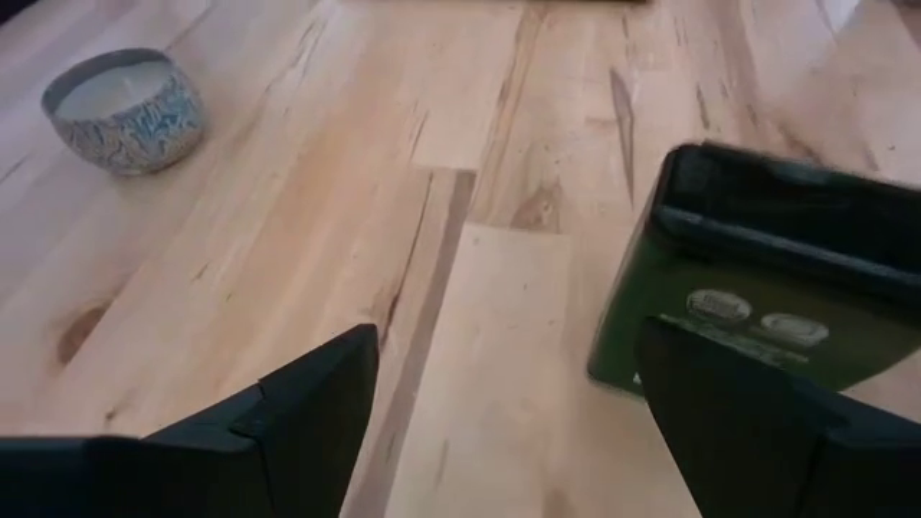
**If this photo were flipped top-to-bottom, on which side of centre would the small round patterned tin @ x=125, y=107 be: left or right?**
Left.

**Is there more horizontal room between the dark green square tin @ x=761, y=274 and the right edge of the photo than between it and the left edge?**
No.

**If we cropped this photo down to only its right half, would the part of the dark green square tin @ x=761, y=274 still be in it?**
Yes.

